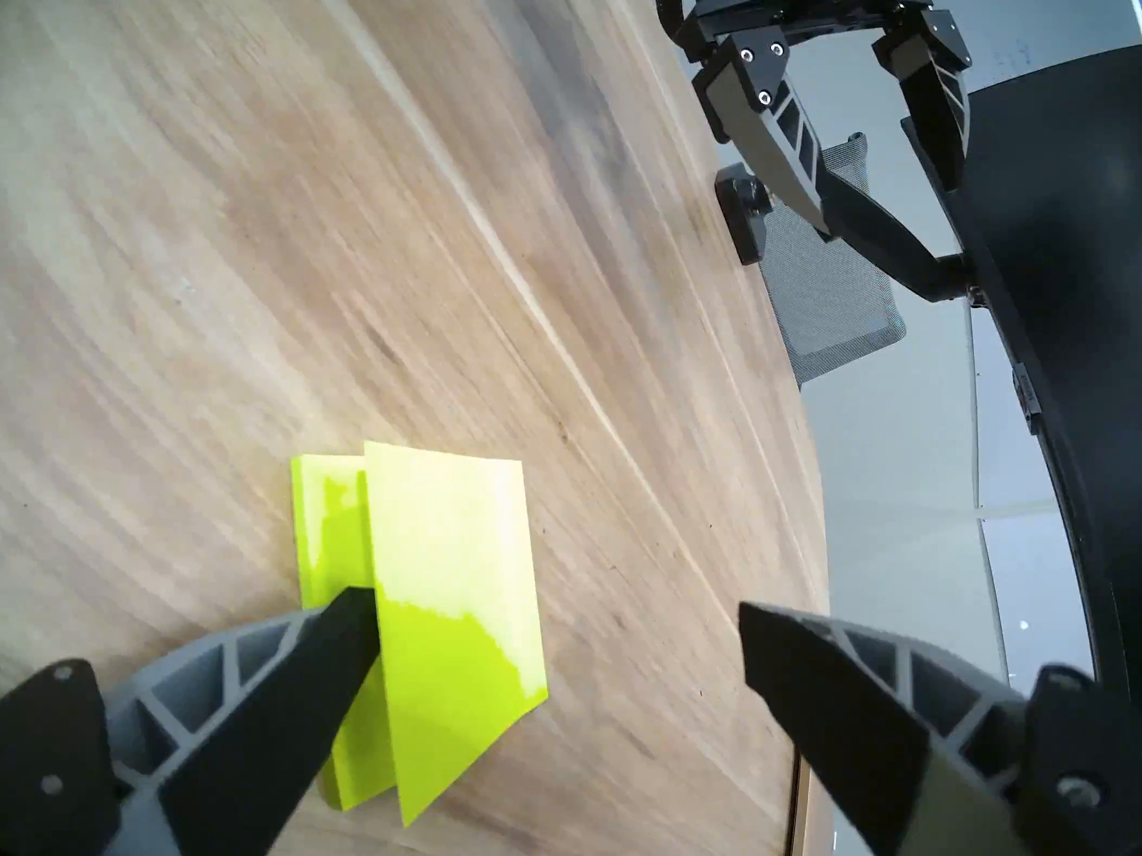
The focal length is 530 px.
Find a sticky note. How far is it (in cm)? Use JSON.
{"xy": [450, 524], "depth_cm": 13.9}
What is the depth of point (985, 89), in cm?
46.2
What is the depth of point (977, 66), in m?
1.209
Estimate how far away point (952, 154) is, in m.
0.222
